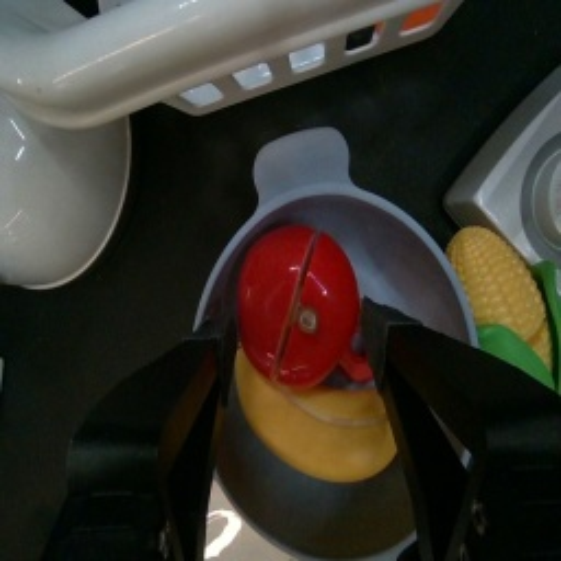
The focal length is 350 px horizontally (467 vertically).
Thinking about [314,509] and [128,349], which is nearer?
[314,509]

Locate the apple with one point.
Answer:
(301,305)

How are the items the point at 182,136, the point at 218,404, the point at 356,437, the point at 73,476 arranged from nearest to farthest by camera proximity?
the point at 73,476 → the point at 218,404 → the point at 356,437 → the point at 182,136

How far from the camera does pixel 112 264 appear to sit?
21.7 centimetres

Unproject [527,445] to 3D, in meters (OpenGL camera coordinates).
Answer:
(0.051, -0.026, -0.071)

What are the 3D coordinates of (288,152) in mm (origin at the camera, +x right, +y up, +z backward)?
(3, 41, -144)

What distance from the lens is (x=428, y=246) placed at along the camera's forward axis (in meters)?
0.14

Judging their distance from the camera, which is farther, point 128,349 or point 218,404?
point 128,349

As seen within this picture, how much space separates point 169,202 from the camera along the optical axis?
0.687 ft

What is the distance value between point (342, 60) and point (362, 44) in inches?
0.42

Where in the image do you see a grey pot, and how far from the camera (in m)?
(384,231), 0.153 m

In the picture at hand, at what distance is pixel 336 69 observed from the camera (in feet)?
0.58

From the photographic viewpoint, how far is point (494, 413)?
0.236 feet

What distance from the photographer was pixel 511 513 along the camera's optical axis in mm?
66

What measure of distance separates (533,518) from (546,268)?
0.376 feet

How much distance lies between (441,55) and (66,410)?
0.916ft

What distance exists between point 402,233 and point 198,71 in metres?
0.09

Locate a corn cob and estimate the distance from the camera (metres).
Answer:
[500, 285], 0.143 metres

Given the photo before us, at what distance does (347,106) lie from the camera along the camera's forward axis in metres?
0.19

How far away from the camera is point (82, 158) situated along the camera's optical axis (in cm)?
17.2
